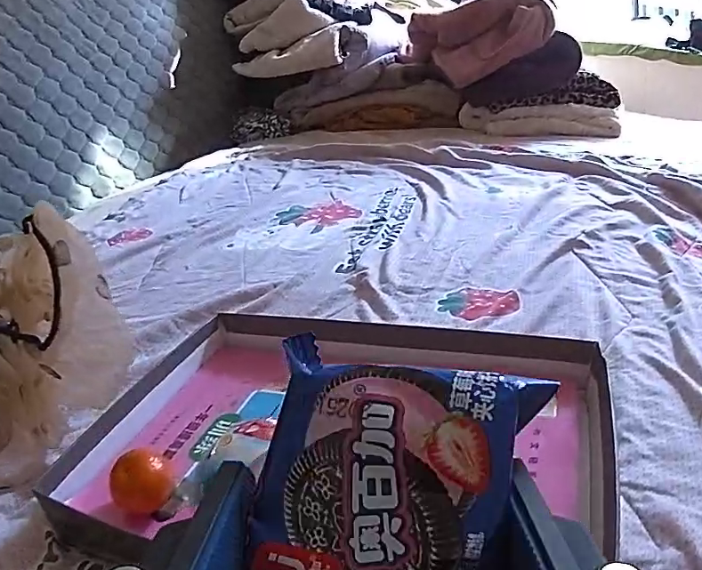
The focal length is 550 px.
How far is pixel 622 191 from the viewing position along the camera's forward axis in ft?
2.289

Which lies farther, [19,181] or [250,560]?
[19,181]

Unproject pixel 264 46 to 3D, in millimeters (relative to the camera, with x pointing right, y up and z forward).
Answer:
(-232, 635, 1344)

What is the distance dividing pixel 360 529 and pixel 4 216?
954 millimetres

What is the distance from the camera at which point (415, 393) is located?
112 mm

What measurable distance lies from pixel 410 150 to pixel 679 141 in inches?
26.32

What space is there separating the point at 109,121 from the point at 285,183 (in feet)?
1.655

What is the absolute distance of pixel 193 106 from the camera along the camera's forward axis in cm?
130.2

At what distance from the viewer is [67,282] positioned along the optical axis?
160 mm

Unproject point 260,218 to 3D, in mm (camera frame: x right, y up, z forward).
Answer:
(-122, 90, 727)

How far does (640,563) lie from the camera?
0.214m

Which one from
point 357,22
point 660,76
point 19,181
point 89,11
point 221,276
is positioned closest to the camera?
point 221,276

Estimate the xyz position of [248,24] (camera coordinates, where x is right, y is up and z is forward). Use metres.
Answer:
(-0.289, 0.732, 1.390)

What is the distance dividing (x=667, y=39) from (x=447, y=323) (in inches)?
115.61

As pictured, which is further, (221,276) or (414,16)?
(414,16)

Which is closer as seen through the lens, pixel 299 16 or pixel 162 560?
pixel 162 560

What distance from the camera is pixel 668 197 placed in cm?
67.6

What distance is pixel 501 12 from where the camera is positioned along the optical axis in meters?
1.138

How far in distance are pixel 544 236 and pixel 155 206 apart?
594mm

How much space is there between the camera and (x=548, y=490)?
269 mm

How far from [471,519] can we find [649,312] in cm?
41.8

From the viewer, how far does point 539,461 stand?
0.291 m

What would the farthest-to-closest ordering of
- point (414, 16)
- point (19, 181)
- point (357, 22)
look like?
point (357, 22)
point (414, 16)
point (19, 181)
